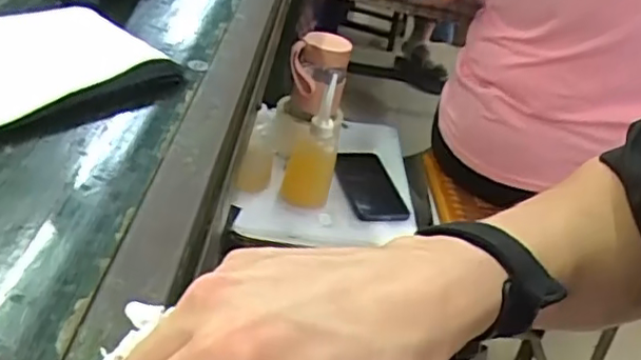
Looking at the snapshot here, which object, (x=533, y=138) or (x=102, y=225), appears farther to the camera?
(x=533, y=138)

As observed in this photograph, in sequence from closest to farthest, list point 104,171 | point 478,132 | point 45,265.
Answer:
point 45,265 → point 104,171 → point 478,132

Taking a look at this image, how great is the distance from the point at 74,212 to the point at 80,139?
0.086m

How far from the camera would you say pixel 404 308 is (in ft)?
0.854

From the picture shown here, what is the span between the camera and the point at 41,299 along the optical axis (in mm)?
332

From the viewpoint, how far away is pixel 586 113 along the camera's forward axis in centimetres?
86.1

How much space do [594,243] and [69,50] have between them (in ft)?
1.472

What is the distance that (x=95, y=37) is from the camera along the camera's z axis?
57.1 centimetres

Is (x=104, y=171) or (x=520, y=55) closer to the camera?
(x=104, y=171)

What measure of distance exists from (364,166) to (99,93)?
1.882ft

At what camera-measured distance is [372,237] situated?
34.70 inches

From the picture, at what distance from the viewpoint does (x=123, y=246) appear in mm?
370

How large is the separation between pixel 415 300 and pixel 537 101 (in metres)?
0.645

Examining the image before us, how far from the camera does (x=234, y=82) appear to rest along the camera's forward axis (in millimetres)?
554

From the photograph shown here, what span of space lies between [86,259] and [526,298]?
23.2cm

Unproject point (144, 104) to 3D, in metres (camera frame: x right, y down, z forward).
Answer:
(-0.139, -0.060, 0.518)

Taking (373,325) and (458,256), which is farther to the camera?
(458,256)

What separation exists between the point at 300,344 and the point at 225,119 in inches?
11.22

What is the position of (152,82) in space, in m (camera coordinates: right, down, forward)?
(-0.134, -0.078, 0.518)

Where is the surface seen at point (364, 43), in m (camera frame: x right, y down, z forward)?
(0.167, -0.520, 2.484)

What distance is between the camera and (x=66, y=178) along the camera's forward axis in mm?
413

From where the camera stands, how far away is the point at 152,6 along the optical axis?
673 millimetres

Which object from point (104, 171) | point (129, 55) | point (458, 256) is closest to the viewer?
point (458, 256)
